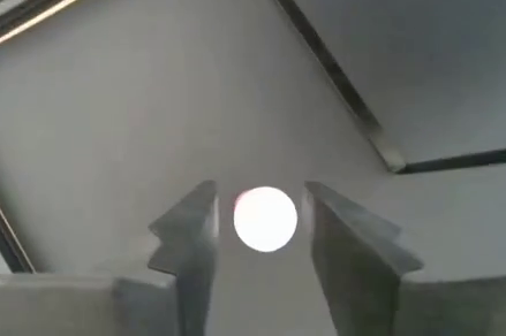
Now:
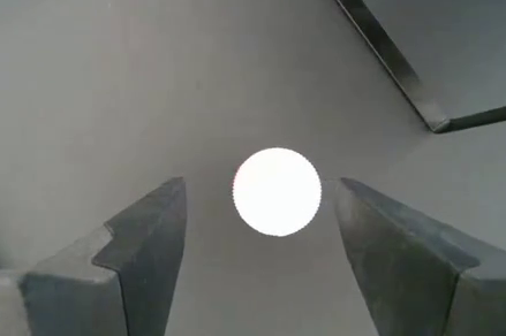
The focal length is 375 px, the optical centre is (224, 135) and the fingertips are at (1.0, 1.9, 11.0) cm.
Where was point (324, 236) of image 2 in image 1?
[298, 253]
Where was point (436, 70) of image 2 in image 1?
[398, 124]
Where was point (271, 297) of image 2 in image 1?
[258, 302]
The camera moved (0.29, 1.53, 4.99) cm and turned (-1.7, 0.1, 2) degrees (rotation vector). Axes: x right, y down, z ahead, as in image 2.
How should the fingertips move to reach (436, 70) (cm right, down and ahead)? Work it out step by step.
In image 1: (398, 124)
Lens distortion: small
Without the rotation = (398, 124) rotated by (1.7, -0.1, -2) degrees = (397, 107)
Shift in x = 397 − 436 = -39 px
Pixels from centre = 397 − 224 = 173 px
Depth = (focal length × move right − pixels from centre × move ahead) / shift = (375 × 0.29 − 173 × 4.99) / (-39) = (108.75 − 863.27) / (-39) = -754.52 / (-39) = 19.3 cm
Right of the camera = (x − centre x) × depth / focal length = (436 − 224) × 19.3 / 375 = 10.9 cm
Down from the camera = (y − centre y) × depth / focal length = (70 − 135) × 19.3 / 375 = -3.3 cm
Offset = (right, down, depth) − fingertips = (10.9, -3.3, 19.3) − (1.0, 1.9, 11.0) = (9.9, -5.2, 8.3) cm
Between the fingers? no
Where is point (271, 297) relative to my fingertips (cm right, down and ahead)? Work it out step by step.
In image 1: (258, 302)
Lens distortion: small
Without the rotation = (258, 302) rotated by (1.7, -0.1, -2) degrees = (262, 288)
Shift in x = 262 − 271 = -9 px, too small to triangulate
Depth by eye ≈ 17.6 cm
Right of the camera = (x − centre x) × depth / focal length = (271 − 224) × 17.6 / 375 = 2.2 cm
Down from the camera = (y − centre y) × depth / focal length = (297 − 135) × 17.6 / 375 = 7.6 cm
Offset = (right, down, depth) − fingertips = (2.2, 7.6, 17.6) − (1.0, 1.9, 11.0) = (1.2, 5.7, 6.6) cm
Between the fingers? no
